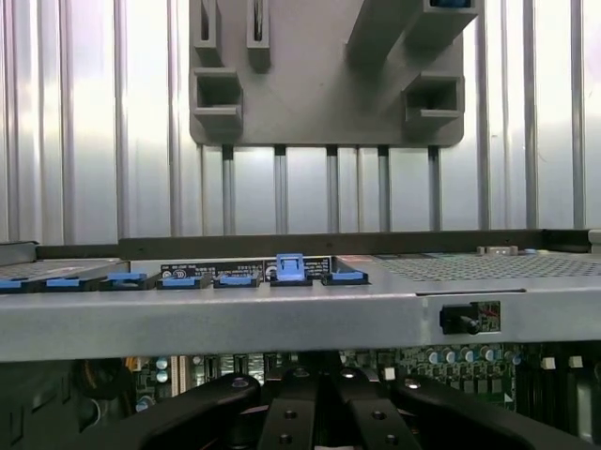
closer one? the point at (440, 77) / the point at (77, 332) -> The point at (77, 332)
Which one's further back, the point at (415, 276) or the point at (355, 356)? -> The point at (355, 356)
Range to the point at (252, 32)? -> Approximately 25 cm
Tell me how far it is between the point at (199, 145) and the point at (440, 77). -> Approximately 18 cm
